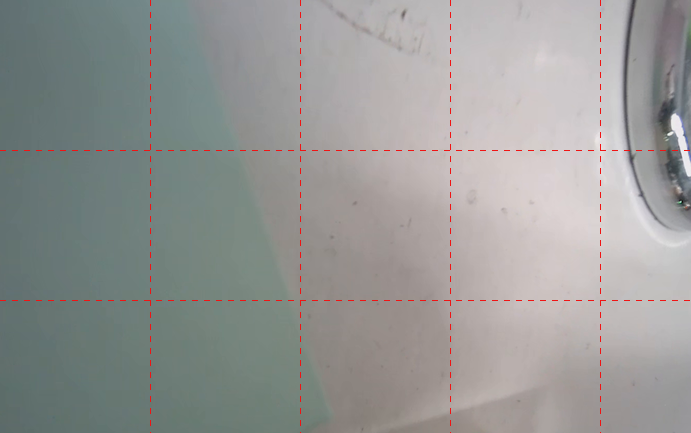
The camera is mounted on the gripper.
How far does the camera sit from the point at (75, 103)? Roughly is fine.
roughly 7 cm
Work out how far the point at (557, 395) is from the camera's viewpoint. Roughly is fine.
roughly 14 cm
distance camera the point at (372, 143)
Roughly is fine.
roughly 10 cm
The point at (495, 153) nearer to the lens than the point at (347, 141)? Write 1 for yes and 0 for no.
0
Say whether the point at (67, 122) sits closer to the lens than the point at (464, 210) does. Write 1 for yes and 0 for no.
1
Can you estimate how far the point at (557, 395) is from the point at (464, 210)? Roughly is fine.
roughly 10 cm
